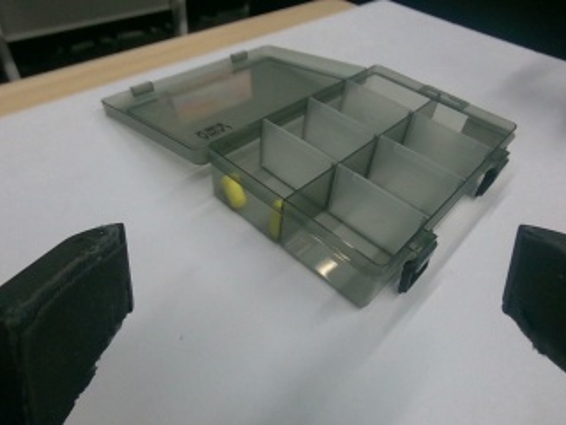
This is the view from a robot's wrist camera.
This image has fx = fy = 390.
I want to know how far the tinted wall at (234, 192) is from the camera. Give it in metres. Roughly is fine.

0.25 metres from the camera.

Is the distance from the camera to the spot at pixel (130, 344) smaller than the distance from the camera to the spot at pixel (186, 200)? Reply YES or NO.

YES

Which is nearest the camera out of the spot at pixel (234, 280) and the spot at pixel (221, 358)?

Should be the spot at pixel (221, 358).

